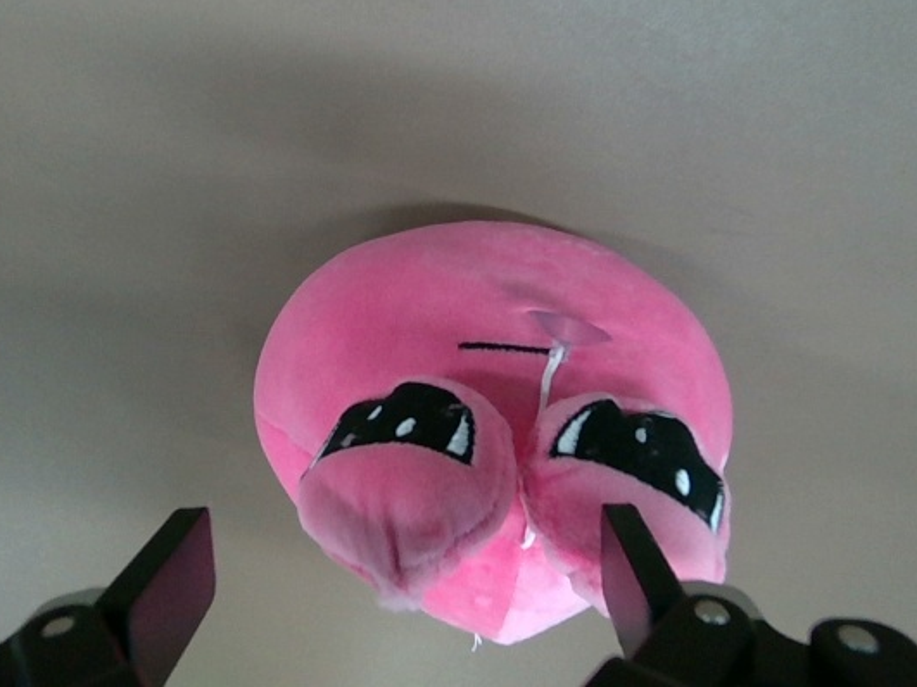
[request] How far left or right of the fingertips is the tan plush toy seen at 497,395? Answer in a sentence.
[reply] I can't spot any tan plush toy.
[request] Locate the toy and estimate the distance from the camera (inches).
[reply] 491,437, 7.2 inches
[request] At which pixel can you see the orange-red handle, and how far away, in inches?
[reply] I can't tell, because I don't see any orange-red handle.
